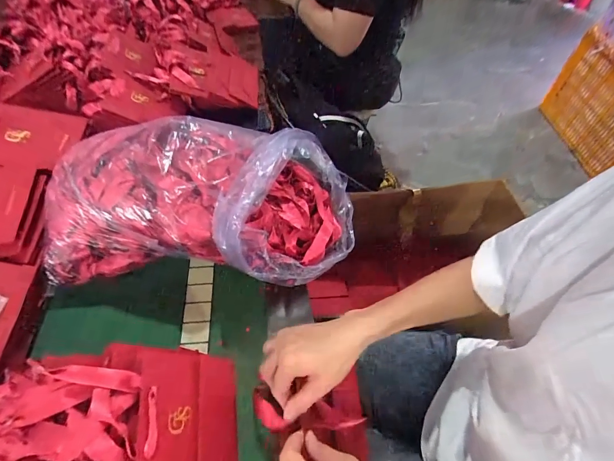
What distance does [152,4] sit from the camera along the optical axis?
2.955 feet

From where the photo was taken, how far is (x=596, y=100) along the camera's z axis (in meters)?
1.451

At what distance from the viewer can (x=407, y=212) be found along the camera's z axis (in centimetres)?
89.0

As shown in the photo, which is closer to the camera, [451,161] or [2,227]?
[2,227]

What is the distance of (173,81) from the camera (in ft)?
2.258

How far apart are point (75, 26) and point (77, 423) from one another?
1.029 m

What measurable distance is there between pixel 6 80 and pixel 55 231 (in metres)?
0.465

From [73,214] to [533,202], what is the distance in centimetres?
150.0

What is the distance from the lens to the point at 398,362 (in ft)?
1.853

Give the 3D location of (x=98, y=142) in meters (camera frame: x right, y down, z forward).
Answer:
(-0.304, -0.128, 0.490)

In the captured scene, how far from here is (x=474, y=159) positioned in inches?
63.36

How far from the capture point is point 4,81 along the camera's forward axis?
2.247 ft

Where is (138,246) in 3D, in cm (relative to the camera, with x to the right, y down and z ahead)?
(-24.5, 2.3, 48.9)

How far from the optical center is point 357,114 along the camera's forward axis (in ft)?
3.869

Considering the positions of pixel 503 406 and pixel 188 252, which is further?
pixel 188 252

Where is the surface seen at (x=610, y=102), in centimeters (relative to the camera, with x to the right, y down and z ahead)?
(128.4, -54.0, 141.9)

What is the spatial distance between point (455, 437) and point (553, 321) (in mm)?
248

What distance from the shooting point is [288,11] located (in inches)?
50.19

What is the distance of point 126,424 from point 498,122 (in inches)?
78.50

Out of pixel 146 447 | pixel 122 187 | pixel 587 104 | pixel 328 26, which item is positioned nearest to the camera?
pixel 146 447

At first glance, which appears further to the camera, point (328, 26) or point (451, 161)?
point (451, 161)

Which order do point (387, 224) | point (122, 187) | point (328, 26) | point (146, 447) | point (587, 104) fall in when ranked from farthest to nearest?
1. point (587, 104)
2. point (328, 26)
3. point (387, 224)
4. point (122, 187)
5. point (146, 447)

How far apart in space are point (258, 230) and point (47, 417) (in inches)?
11.53
